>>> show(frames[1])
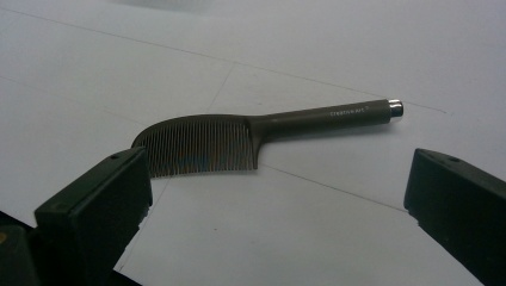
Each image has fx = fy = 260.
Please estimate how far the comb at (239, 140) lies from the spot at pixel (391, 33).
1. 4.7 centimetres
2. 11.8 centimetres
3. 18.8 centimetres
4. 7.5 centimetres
3
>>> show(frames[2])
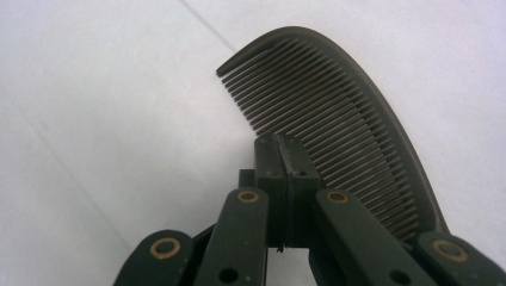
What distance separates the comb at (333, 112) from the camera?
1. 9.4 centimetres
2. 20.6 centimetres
1
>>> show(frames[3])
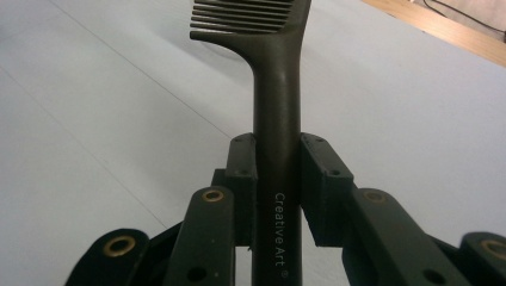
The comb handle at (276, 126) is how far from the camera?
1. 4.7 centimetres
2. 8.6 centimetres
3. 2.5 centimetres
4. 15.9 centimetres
2
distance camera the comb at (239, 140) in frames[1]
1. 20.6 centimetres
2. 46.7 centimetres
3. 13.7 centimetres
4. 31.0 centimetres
1
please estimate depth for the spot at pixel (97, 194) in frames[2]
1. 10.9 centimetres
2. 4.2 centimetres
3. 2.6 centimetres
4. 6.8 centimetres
1
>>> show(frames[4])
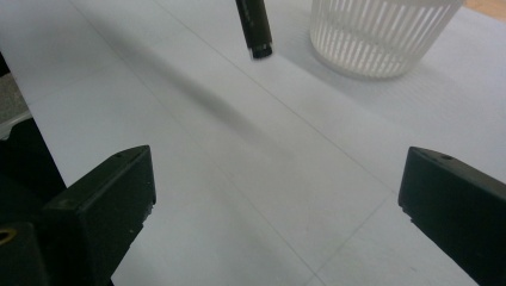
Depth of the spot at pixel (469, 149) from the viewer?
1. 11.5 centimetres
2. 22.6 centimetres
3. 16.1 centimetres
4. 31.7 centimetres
2
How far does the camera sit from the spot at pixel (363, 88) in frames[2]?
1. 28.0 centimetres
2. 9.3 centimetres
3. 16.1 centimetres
2
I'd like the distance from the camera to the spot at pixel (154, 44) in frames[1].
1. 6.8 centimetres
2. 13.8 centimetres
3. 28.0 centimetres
3
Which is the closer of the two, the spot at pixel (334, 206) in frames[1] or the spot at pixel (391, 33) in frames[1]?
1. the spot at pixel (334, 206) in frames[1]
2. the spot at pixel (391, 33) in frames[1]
1
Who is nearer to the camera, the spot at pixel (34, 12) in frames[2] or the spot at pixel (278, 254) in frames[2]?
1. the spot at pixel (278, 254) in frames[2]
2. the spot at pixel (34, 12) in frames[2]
1
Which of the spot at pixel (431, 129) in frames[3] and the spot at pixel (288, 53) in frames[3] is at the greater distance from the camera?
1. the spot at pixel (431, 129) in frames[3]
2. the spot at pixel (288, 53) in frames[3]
1
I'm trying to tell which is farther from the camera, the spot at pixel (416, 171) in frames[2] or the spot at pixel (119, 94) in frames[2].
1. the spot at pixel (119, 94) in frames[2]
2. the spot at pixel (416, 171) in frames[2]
1
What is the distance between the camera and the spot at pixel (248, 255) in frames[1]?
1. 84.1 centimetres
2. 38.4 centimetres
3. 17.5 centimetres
3
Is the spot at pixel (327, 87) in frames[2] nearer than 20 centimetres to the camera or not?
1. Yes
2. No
1
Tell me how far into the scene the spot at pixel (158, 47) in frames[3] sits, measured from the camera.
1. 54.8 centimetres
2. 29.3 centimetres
2
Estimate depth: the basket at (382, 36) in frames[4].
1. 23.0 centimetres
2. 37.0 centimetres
1
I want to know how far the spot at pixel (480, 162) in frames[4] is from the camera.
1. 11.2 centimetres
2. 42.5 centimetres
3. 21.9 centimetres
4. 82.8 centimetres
3
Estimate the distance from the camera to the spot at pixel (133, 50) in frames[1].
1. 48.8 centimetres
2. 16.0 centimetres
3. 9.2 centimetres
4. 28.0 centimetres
4
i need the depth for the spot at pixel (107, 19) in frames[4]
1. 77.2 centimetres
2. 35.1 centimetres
2
